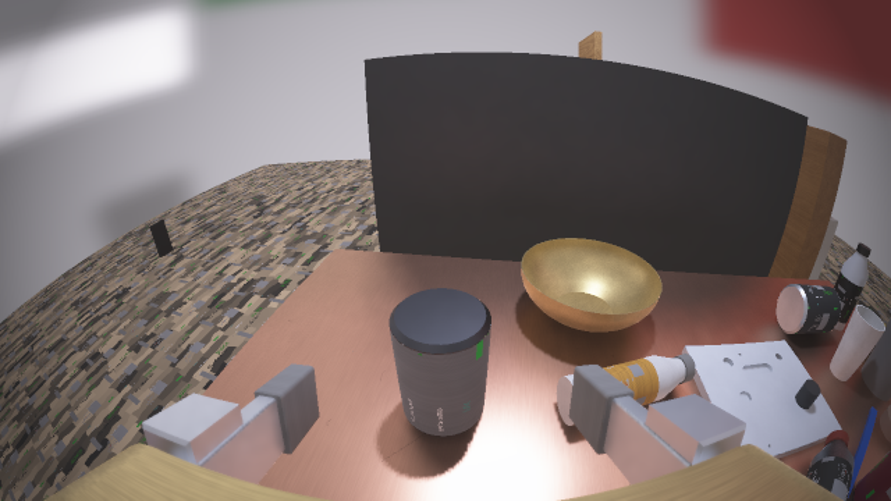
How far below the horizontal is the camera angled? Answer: about 27 degrees
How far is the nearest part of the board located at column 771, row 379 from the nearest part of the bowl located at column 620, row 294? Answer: about 64 millimetres
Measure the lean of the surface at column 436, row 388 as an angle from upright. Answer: about 0 degrees
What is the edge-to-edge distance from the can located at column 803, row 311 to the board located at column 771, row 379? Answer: about 28 millimetres
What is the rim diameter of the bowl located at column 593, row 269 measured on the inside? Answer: about 178 millimetres
